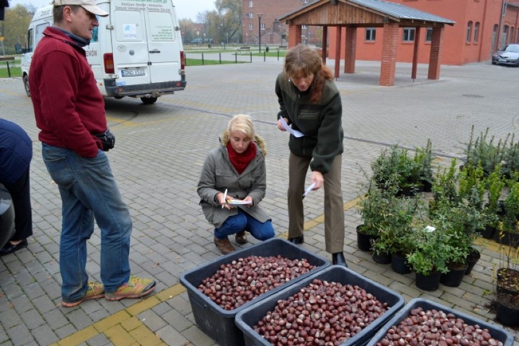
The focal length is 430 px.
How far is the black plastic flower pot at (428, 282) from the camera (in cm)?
340.0
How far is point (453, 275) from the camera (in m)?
3.46
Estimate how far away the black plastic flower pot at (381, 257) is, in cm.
382.0
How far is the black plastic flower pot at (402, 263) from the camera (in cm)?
365.2
